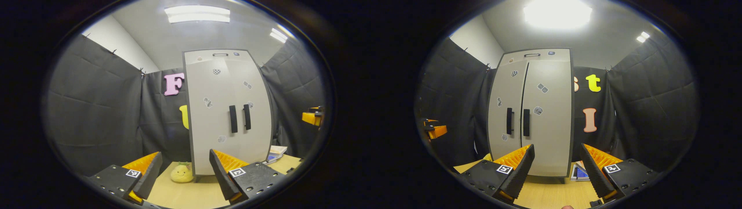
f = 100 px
What's farther from the viewpoint: the spot at <495, 57> or the cabinet at <533, 116>?
the spot at <495, 57>

When you look at this photo, can you tell me which of the two, the spot at <600, 112> or the spot at <521, 57>, is positioned farther away from the camera that took it?
the spot at <600, 112>

how far away is the spot at <507, 61> from the camera in this shot
Report lengths in cm.
52.4 cm

Does the spot at <613, 97> appear deeper in the image than the spot at <521, 84>? Return a boolean.
true

Q: distance between the cabinet at <533, 116> and the spot at <554, 57> (cm)?
44.0 cm

